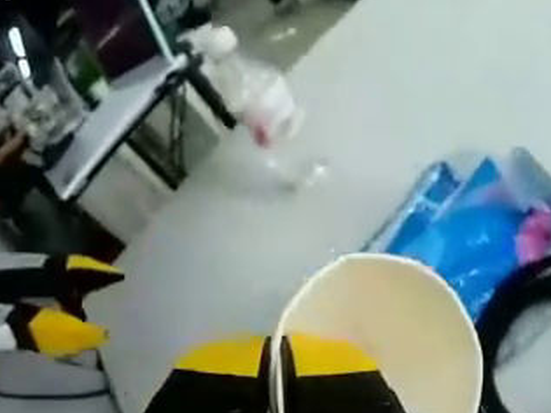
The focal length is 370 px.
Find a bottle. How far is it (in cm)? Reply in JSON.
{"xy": [252, 86], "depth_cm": 32.0}
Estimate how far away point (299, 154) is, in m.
0.434
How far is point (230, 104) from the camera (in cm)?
33.6
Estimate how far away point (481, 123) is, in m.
0.294
